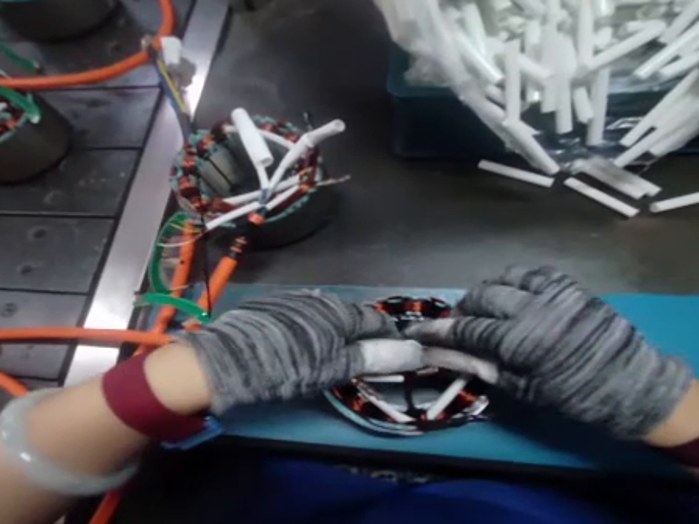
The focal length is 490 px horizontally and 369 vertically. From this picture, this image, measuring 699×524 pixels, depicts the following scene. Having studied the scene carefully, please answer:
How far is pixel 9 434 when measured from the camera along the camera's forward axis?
0.200m

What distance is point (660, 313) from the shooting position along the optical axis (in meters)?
0.353

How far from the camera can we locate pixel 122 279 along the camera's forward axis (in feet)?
1.400

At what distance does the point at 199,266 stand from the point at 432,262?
194mm

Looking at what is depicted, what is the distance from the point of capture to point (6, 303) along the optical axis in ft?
1.463

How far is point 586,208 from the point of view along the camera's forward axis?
0.402 metres

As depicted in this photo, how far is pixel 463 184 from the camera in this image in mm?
428

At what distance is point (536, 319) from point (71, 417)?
22.4cm

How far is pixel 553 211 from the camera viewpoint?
1.327ft

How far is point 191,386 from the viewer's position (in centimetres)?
19.4

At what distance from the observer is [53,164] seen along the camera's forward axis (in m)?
0.513

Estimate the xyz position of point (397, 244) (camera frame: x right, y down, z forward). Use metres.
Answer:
(0.038, -0.017, 0.407)

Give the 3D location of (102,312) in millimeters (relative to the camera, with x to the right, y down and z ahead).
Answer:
(-214, 58, 411)

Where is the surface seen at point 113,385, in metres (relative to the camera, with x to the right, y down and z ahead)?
(-0.099, 0.068, 0.194)
